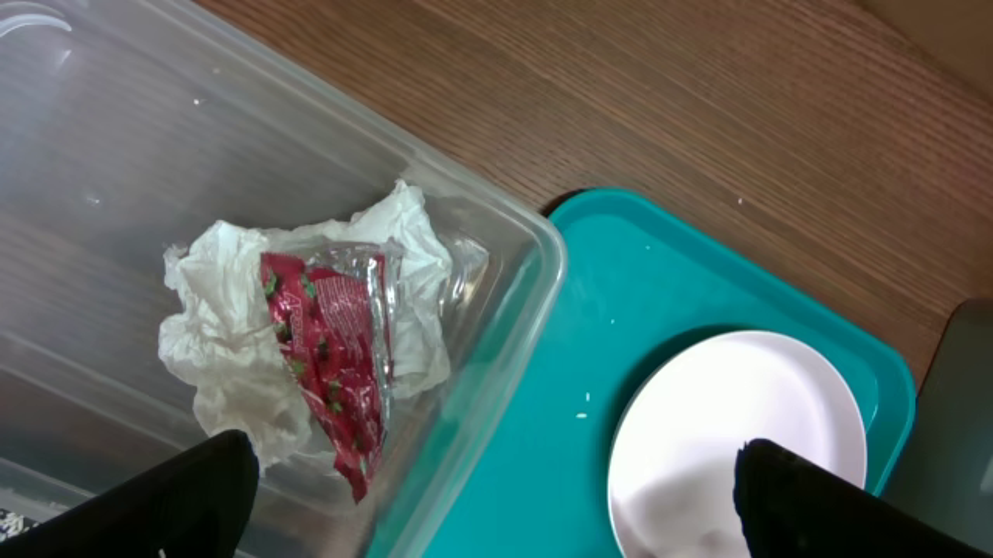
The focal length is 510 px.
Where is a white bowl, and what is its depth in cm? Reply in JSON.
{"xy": [750, 386], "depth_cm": 33.8}
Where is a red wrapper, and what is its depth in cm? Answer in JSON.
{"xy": [329, 292], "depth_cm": 23.7}
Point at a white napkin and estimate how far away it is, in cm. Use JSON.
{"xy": [219, 349], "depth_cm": 24.6}
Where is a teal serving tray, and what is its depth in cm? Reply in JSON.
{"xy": [660, 289], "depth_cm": 32.9}
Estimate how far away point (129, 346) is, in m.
0.27
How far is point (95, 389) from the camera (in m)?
0.27
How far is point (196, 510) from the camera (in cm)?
7.7
